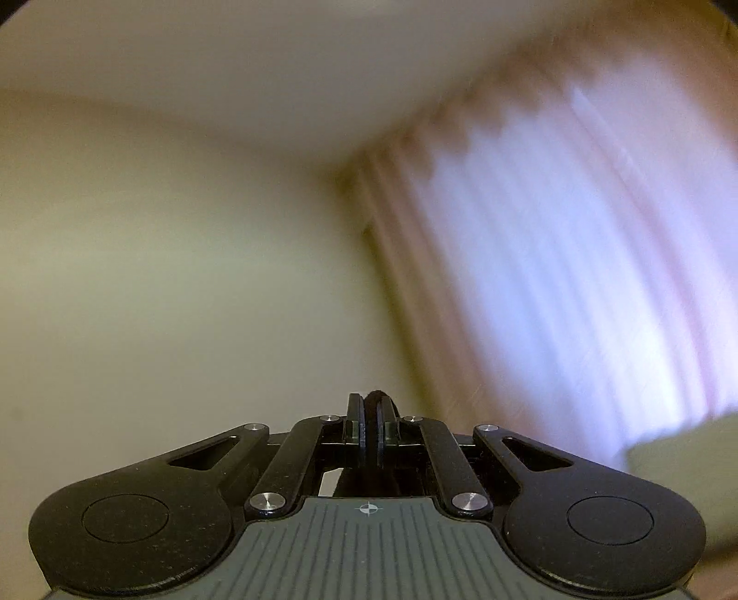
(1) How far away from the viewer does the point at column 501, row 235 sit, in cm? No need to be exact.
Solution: 132
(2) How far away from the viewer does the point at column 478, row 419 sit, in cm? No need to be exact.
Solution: 144
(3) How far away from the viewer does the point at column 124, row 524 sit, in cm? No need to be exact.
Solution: 4
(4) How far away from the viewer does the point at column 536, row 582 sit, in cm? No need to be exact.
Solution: 4
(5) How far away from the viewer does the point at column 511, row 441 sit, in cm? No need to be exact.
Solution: 8
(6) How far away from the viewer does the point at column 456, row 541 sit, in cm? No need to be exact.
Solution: 5
